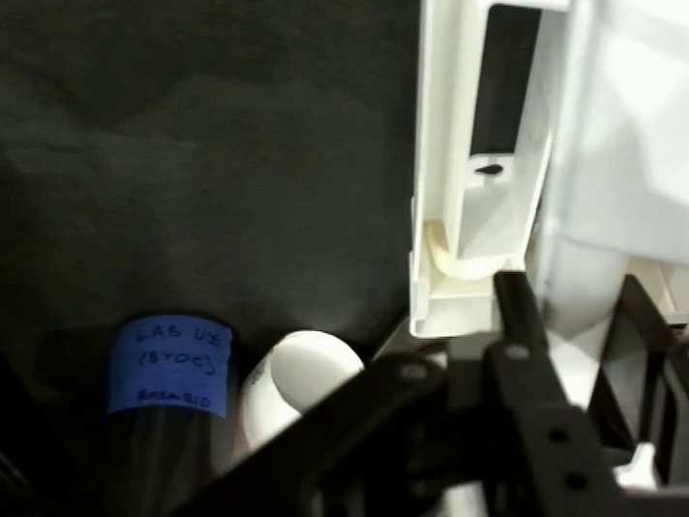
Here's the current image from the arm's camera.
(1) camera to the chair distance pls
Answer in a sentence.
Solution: I can't answer that: there isn't a chair in the photo.
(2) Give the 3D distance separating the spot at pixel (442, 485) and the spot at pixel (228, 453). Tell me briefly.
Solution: About 27 cm apart.
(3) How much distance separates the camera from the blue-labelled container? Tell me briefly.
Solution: About 35 cm from the camera.
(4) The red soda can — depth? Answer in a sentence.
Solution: I can't answer that: there isn't a red soda can in the photo.
